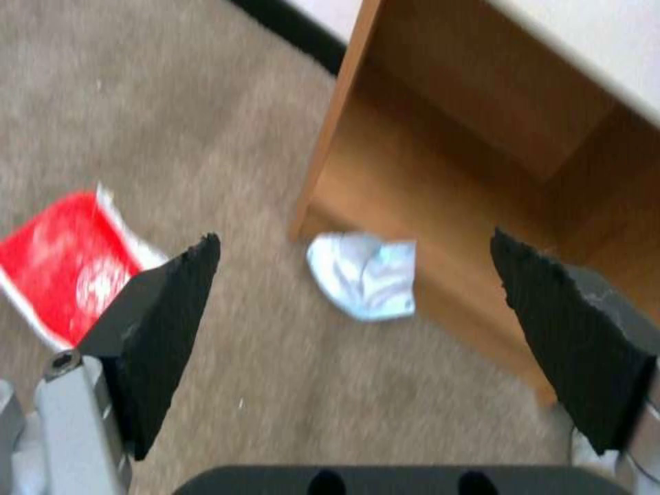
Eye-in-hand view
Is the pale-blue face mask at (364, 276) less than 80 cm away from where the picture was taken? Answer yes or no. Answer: Yes
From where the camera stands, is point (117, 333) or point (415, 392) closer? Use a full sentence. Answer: Between point (117, 333) and point (415, 392), the one that comes first in depth is point (117, 333).
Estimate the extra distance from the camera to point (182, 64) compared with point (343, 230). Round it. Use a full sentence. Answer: Along the optical axis, point (182, 64) is offset behind point (343, 230) by 10 cm.
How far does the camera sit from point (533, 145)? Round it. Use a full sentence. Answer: Point (533, 145) is at a depth of 58 cm.
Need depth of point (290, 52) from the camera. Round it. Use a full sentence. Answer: In this image, the depth of point (290, 52) is roughly 63 cm.
